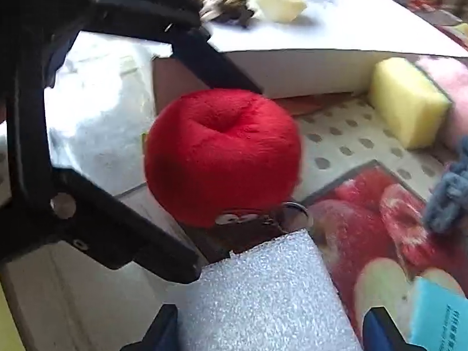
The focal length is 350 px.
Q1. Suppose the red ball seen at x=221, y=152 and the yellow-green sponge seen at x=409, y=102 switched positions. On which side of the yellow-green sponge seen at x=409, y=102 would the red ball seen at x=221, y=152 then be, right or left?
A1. right

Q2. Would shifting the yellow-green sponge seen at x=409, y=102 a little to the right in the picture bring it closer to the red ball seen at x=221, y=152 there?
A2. no

